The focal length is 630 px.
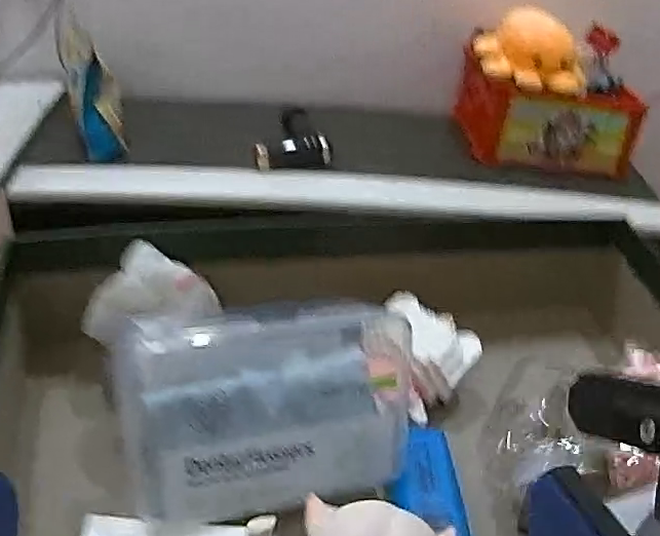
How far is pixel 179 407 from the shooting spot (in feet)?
0.543

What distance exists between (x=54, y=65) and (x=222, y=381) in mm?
1178

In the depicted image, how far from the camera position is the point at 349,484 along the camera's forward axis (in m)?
0.191

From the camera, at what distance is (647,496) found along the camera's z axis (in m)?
0.168

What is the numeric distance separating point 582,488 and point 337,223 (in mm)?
171

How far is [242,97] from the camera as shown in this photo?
1.234 meters

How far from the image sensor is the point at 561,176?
112.2 centimetres

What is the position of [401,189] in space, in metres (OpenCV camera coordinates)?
(0.116, -0.126, 1.007)

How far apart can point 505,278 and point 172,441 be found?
17.6 centimetres

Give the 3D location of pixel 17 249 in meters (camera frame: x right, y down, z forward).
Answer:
(-0.119, -0.008, 0.221)

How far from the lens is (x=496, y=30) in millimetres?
1179

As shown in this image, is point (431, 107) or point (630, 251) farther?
point (431, 107)

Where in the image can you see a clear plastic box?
(263, 418)

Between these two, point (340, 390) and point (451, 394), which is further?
point (451, 394)

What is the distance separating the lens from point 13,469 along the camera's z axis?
19.2 centimetres

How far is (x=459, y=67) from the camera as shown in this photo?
1.223 metres

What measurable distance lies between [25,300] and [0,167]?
791mm

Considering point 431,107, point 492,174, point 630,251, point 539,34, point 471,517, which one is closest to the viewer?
point 471,517

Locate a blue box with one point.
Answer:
[440, 521]
